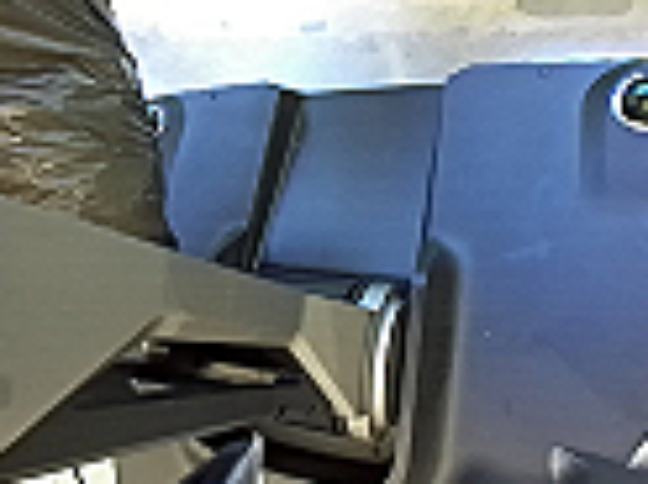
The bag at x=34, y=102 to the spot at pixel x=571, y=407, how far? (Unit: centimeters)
Around 40.4 cm
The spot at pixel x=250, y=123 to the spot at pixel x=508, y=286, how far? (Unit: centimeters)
Around 33.8 cm
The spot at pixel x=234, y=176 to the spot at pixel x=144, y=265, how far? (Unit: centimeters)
Around 37.0 cm
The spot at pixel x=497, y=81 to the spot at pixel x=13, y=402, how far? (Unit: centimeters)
Around 43.7 cm
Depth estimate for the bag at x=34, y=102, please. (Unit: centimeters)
Around 25.5 cm
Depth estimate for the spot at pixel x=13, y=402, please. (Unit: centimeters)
Around 14.1 cm
